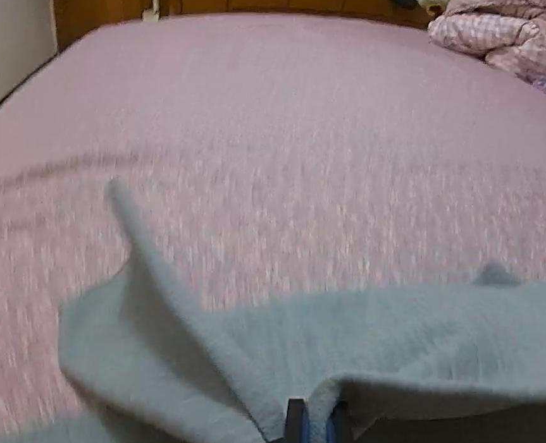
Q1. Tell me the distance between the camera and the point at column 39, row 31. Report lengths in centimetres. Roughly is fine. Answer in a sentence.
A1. Its depth is about 220 centimetres.

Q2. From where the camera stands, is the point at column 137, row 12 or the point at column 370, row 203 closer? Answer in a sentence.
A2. The point at column 370, row 203 is nearer the lens.

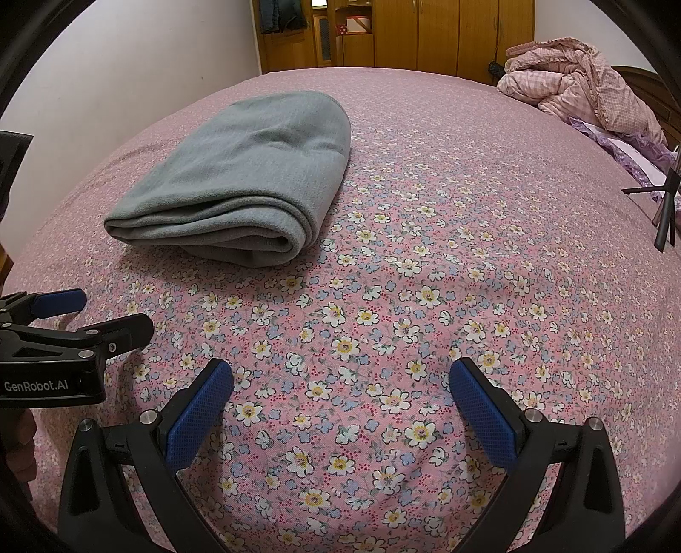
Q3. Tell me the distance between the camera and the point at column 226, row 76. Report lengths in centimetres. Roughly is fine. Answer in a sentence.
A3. Its depth is about 183 centimetres.

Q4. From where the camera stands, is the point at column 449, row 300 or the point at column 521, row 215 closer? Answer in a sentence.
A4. The point at column 449, row 300 is nearer the lens.

